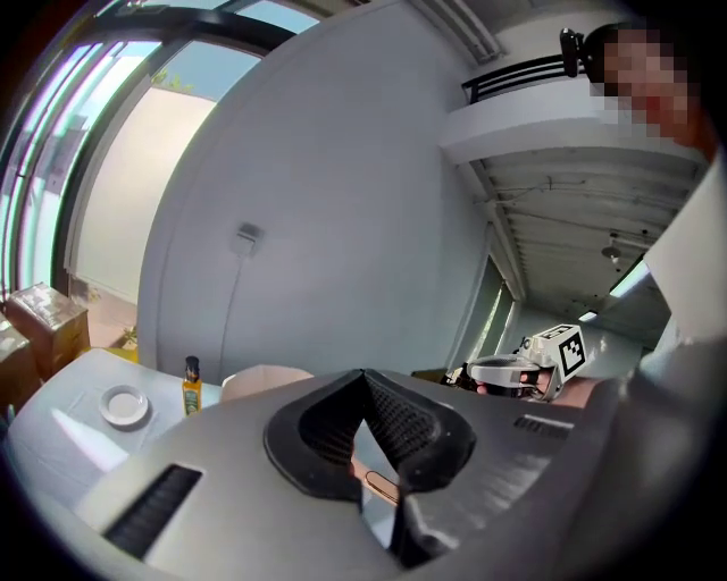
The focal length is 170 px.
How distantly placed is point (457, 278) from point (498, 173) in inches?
41.85

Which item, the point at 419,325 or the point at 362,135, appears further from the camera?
the point at 419,325

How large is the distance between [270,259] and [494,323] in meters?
3.530

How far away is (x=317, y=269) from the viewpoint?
0.729 m

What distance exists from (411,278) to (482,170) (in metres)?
1.213

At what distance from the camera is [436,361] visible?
4.709 ft

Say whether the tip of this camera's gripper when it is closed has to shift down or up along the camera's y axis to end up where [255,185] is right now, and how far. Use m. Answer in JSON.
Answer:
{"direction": "up", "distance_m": 0.447}

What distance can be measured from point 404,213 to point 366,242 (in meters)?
0.316

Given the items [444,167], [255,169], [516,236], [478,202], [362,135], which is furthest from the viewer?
[516,236]

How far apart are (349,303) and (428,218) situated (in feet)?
2.482

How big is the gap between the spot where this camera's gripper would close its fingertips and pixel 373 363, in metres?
0.995

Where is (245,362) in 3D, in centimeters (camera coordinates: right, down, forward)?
(-51.3, 32.3, 62.6)

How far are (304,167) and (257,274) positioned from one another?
0.481m

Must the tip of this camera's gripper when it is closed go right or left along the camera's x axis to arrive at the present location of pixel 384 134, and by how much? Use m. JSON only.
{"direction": "right", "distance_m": 0.105}

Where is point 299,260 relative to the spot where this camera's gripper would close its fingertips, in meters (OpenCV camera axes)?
(-0.277, -0.171, 0.572)

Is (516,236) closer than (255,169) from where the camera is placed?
No

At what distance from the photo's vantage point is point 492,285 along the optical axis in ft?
7.553

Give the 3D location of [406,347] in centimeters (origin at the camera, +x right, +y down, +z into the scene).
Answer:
(29.5, 41.6, 114.8)

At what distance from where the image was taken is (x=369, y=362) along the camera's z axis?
99.5 centimetres

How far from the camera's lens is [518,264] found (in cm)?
219.5

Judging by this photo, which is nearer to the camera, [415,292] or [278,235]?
[278,235]

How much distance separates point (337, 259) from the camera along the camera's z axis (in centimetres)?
77.0

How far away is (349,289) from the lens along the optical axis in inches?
32.66

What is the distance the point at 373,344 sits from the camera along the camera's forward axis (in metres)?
0.976

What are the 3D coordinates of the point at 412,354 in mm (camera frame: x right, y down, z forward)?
(364, 494, 1206)

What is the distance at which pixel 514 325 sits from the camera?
3026 millimetres

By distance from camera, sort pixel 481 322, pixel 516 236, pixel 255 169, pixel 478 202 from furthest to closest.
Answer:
pixel 481 322
pixel 516 236
pixel 478 202
pixel 255 169
